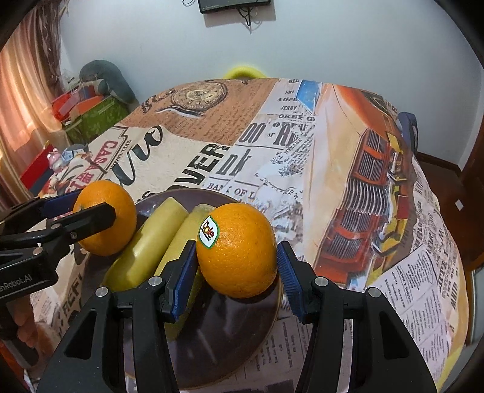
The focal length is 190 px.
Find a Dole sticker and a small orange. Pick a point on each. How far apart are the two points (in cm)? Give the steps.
Dole sticker: pixel (209, 232), depth: about 10.0 cm
Small orange: pixel (236, 240), depth: about 9.6 cm
Gap across the image: about 1.5 cm
Depth gap = 10.0 - 9.6 = 0.4 cm
Total distance = sqrt(gap across the image^2 + depth gap^2) = sqrt(1.5^2 + 0.4^2) = 1.6 cm
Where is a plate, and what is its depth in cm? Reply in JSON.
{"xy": [224, 330], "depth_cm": 11.4}
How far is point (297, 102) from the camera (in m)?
0.310
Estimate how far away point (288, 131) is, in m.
0.268
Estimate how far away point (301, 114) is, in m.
0.286
